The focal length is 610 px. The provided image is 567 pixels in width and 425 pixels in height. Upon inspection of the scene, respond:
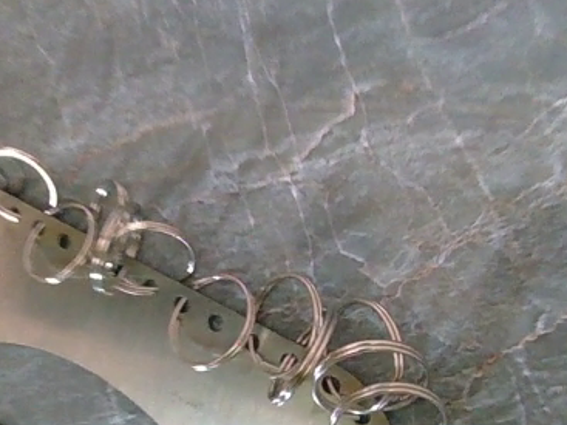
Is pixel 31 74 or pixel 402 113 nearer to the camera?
pixel 402 113

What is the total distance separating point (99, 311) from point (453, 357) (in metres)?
0.088

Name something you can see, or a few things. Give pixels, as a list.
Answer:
- keyring (133, 340)

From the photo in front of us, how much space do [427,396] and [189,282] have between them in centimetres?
6.2

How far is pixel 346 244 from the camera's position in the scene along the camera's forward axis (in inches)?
5.11

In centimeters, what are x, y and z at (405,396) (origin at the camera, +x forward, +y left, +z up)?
(12.2, -2.5, -3.7)

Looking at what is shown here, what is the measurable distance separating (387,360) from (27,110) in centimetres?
12.1

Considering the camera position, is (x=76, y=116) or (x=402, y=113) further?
(x=76, y=116)

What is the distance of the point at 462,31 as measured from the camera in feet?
0.405

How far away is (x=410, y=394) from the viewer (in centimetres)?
12.1

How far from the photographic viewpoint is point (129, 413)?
0.149 metres

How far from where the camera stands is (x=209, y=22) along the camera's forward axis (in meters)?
0.147

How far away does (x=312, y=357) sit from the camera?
0.131 meters

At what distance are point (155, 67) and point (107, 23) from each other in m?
0.021

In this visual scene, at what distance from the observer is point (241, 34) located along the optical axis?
0.471 ft

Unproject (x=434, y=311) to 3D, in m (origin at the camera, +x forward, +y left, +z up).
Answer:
(0.122, -0.030, -0.020)

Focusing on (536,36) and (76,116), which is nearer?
(536,36)

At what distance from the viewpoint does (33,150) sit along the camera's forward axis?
0.168 m
